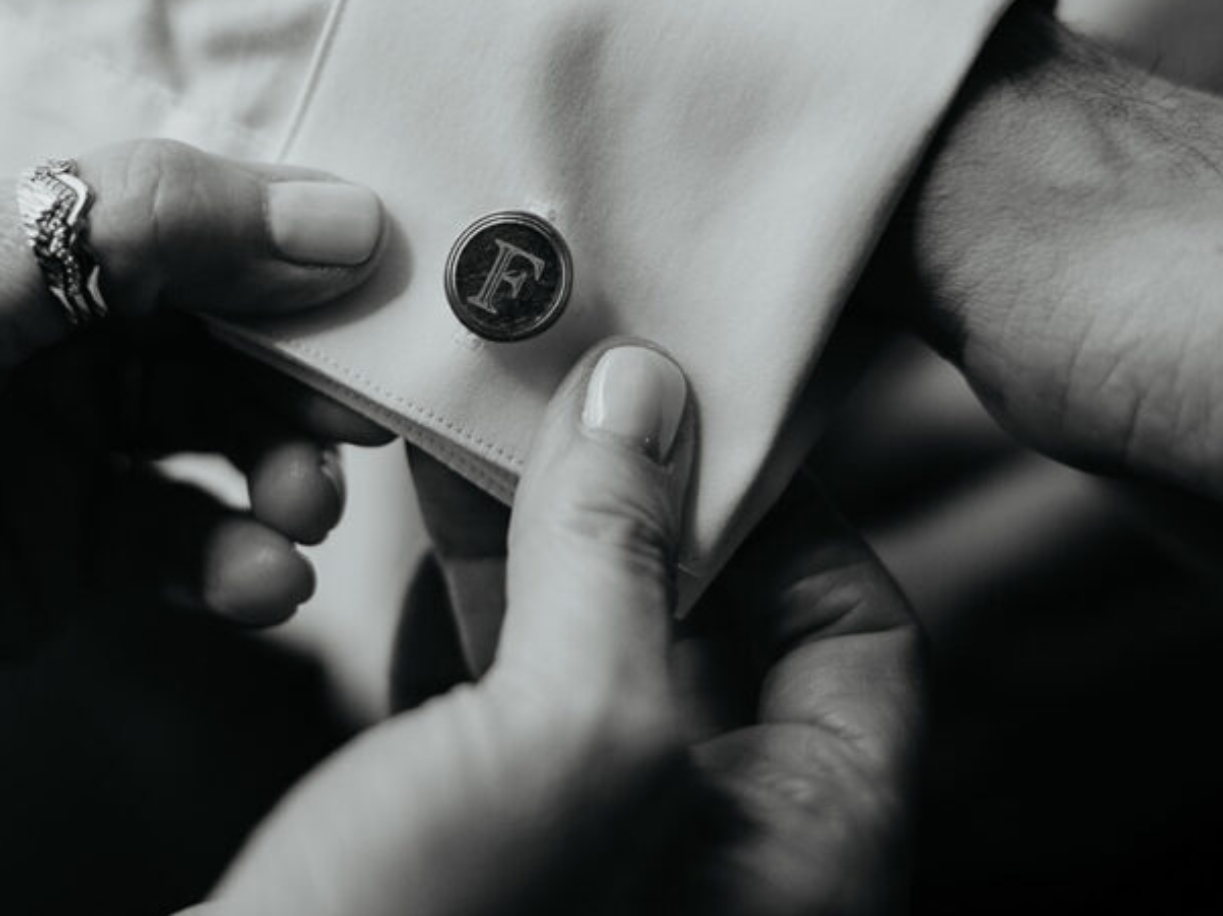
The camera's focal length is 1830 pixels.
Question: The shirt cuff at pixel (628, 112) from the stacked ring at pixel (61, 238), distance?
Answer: 7.6 cm

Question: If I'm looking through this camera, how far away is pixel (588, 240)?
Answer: 24.4 cm

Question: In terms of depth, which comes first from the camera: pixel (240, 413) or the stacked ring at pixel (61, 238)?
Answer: the stacked ring at pixel (61, 238)

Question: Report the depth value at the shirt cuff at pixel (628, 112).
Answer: 24.3 cm

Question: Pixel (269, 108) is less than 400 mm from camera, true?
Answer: yes

